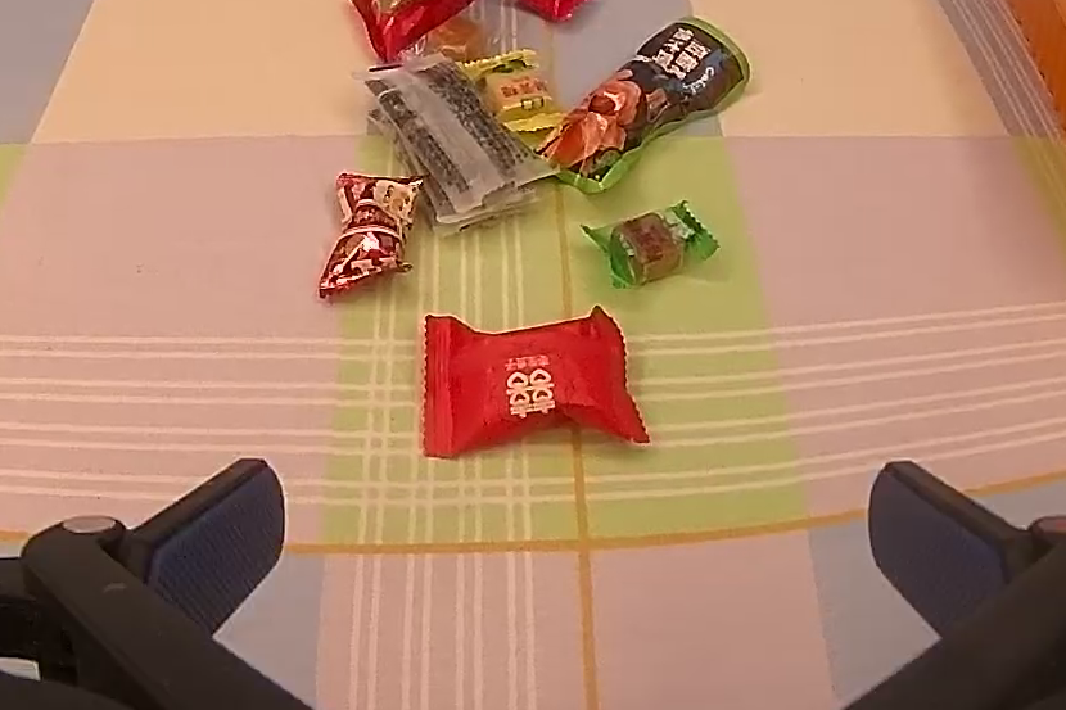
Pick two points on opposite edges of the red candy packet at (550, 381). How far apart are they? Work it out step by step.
True size ≈ 6.3 cm
Opposite edges: (425, 387), (625, 378)
Size in the image = √((625 - 425)² + (387 - 378)²) = 200 px
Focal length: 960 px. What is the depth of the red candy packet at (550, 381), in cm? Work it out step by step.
Depth = focal length · true size / size in the image = 960 · 6.3 / 200 = 30.2 cm
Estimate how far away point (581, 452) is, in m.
0.298
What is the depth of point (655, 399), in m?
0.314
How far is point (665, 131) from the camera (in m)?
0.394
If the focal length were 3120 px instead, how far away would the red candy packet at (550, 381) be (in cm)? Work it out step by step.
Depth = focal length · true size / size in the image = 3120 · 6.3 / 200 = 98.3 cm
